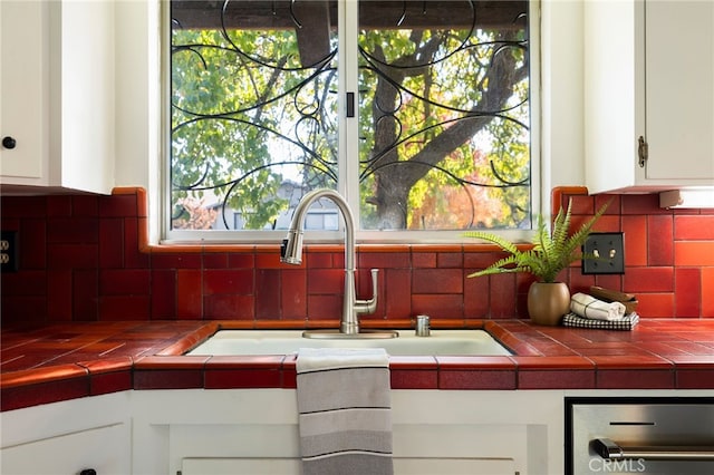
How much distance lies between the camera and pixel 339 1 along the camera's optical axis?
1637 mm

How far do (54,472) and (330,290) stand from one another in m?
0.83

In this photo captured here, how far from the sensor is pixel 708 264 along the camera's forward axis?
1.51 meters

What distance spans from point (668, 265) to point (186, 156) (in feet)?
5.19

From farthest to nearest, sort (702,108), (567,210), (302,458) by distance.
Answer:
(567,210) > (702,108) > (302,458)

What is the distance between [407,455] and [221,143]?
113 cm

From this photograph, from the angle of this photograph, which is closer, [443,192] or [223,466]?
[223,466]

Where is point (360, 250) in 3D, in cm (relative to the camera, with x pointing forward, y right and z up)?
(152, 1, -4)

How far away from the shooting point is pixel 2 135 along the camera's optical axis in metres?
1.17

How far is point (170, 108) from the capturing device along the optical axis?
164 cm

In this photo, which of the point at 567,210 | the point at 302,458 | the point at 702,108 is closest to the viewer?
the point at 302,458

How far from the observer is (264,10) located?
5.37ft

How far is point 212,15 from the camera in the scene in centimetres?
165

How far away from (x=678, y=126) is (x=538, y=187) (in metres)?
0.46

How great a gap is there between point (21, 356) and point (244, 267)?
0.62 metres

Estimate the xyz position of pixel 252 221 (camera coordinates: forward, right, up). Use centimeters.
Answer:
(162, -35, 5)

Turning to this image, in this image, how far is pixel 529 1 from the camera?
1639 millimetres

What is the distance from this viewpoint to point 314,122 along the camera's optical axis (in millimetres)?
1632

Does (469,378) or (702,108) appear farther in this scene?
(702,108)

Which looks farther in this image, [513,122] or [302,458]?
[513,122]

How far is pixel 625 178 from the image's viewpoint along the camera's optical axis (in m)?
1.29

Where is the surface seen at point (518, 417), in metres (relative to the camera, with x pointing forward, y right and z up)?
(0.99, 0.33, -0.36)

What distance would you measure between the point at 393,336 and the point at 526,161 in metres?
0.74
